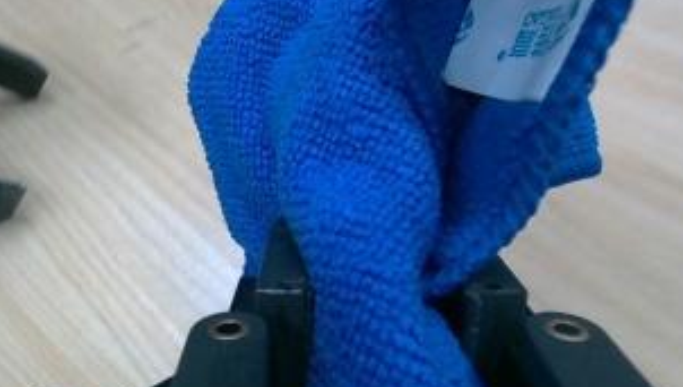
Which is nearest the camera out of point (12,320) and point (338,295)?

Point (338,295) is nearer the lens.

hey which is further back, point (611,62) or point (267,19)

The more distant is point (611,62).

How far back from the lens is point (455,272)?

Its depth is about 0.081 m.

